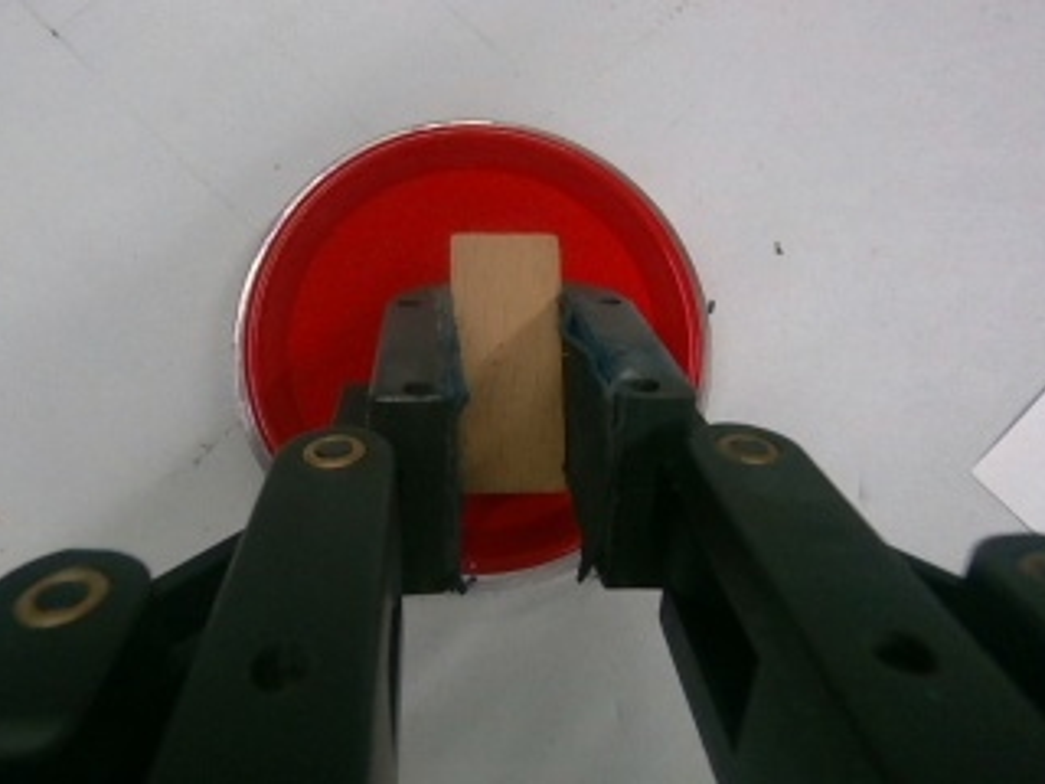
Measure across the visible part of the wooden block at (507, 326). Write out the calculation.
Actual size ≈ 3.7 cm
Opposite edges: (505, 235), (511, 490)
Size in the image = √((511 - 505)² + (490 - 235)²) = 255 px
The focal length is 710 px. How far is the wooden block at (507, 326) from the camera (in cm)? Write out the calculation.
Distance from the camera = focal length × actual size / size in the image = 710 × 3.7 / 255 = 10.3 cm
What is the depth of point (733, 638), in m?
0.073
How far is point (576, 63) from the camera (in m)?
0.139
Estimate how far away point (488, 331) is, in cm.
10.3
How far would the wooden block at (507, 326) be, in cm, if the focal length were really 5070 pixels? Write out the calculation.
Distance from the camera = focal length × actual size / size in the image = 5070 × 3.7 / 255 = 73.6 cm
